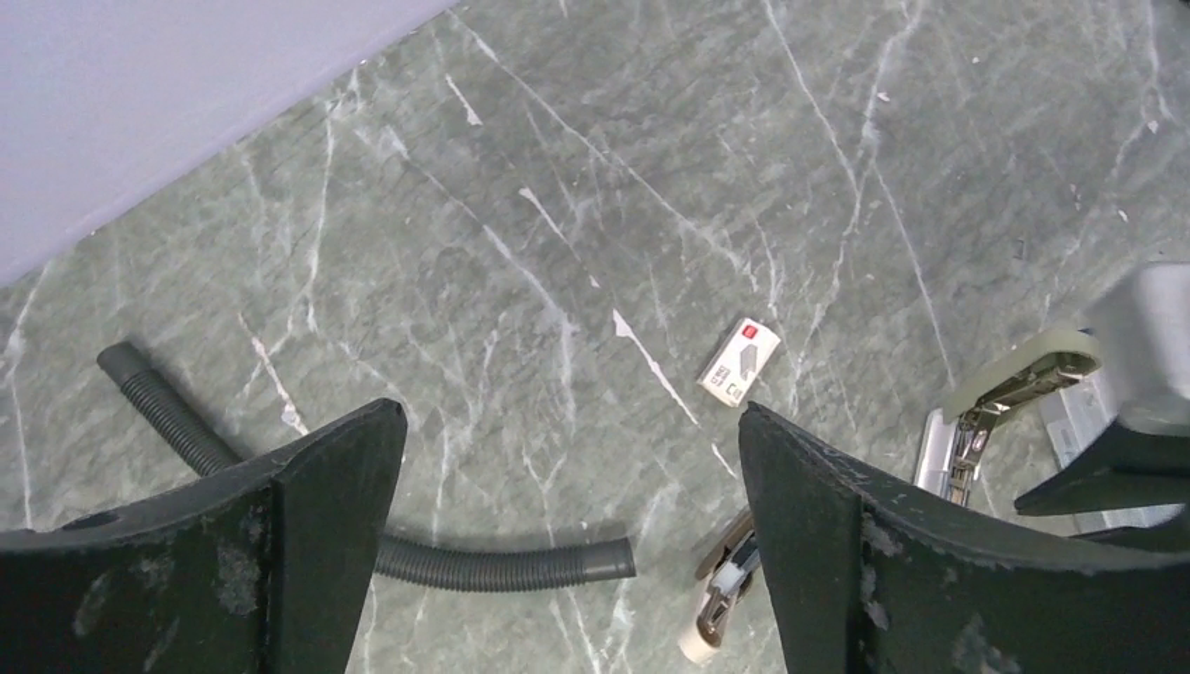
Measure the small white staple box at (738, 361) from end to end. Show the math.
Physical size ≈ 5.7 cm
Opposite edges: (715, 397), (763, 326)
Apparent size = √((763 − 715)² + (397 − 326)²) = 86 px
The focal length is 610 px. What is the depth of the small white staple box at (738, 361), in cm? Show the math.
Depth = focal length × physical size / apparent size = 610 × 5.7 / 86 = 40.4 cm
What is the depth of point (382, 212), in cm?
44.5
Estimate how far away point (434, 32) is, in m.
0.468
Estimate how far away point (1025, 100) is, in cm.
44.6
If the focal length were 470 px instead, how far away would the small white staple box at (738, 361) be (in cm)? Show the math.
Depth = focal length × physical size / apparent size = 470 × 5.7 / 86 = 31.2 cm
